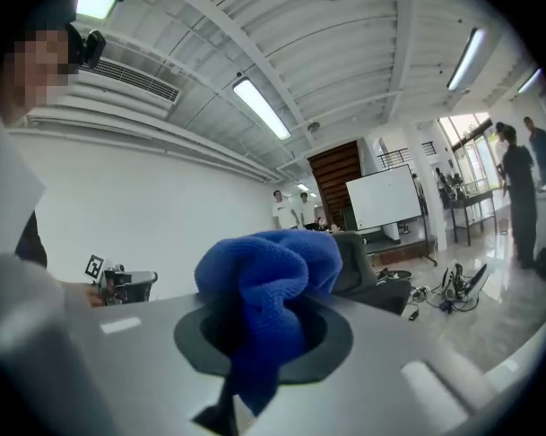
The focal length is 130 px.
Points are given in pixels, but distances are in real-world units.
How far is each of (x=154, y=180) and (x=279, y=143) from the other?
204.6 cm

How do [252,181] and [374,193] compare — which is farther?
[252,181]

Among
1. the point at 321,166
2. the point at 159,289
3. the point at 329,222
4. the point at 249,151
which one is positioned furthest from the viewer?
the point at 329,222

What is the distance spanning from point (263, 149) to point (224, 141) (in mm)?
858

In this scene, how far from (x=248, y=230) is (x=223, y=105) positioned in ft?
7.17

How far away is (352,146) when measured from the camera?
276.6 centimetres

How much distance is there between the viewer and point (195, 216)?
1.79m

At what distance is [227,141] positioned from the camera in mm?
2114

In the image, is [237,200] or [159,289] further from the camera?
[237,200]

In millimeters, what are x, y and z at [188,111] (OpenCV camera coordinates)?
(-1066, -1361, 1275)

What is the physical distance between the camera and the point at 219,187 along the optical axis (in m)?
2.30

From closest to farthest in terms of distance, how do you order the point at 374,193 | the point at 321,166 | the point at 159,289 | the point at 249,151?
the point at 159,289 < the point at 374,193 < the point at 249,151 < the point at 321,166

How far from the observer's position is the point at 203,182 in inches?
79.89

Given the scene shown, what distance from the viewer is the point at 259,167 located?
272.0cm

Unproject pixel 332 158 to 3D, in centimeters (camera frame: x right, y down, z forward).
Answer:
(147.9, -146.8, 306.8)

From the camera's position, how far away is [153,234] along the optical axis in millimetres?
1233

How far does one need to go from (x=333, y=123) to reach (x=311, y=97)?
0.89 metres

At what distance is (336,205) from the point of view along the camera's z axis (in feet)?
14.07

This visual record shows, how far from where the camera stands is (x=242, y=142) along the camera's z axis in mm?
2224

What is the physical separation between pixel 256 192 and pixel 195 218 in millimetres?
1804

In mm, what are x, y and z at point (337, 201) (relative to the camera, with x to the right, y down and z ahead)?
(2125, -526, 4213)

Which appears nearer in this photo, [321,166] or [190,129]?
[190,129]

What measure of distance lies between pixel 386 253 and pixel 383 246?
0.501 feet
